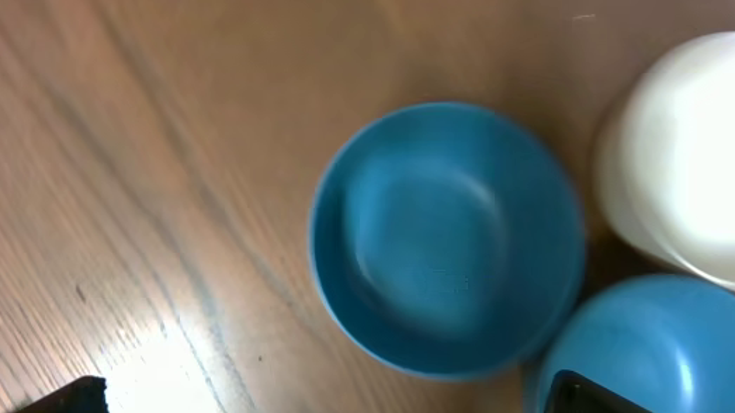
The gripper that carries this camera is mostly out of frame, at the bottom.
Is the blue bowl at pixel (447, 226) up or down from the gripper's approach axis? Down
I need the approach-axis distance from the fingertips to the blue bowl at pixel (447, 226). 233 mm
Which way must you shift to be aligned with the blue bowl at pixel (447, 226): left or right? Right
